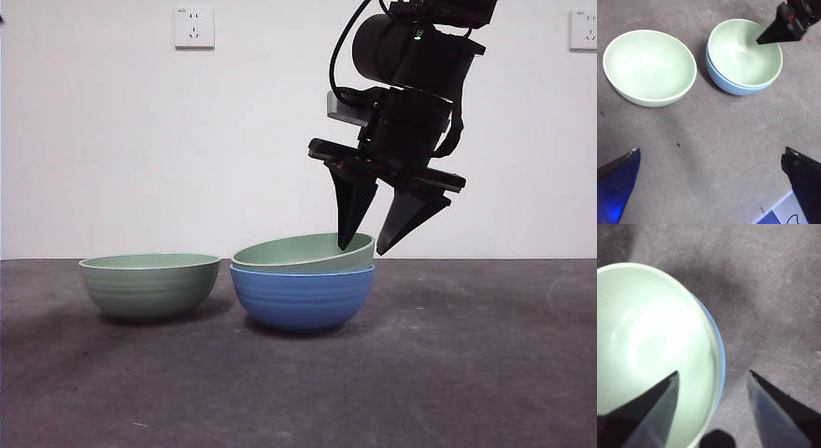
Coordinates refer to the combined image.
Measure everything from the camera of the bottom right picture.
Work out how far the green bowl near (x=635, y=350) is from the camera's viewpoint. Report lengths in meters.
The camera is 0.197 m from the green bowl near (x=635, y=350).
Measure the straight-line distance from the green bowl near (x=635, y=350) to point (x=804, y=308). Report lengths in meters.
I'd say 0.160 m.
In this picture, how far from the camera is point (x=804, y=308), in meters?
That's 0.189 m.
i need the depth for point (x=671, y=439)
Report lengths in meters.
Its depth is about 0.136 m.
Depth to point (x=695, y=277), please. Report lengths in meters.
The depth is 0.208 m.
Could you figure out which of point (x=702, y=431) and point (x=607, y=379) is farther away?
Point (x=607, y=379) is further away.
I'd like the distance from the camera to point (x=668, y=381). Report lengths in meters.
Close to 0.112 m.
